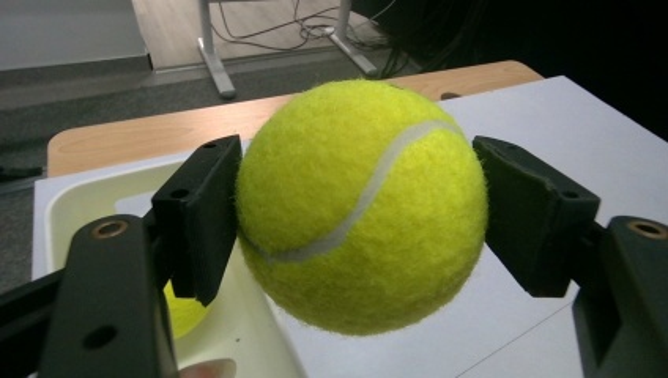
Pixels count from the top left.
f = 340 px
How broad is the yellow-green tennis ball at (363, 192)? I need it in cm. ~6.5 cm
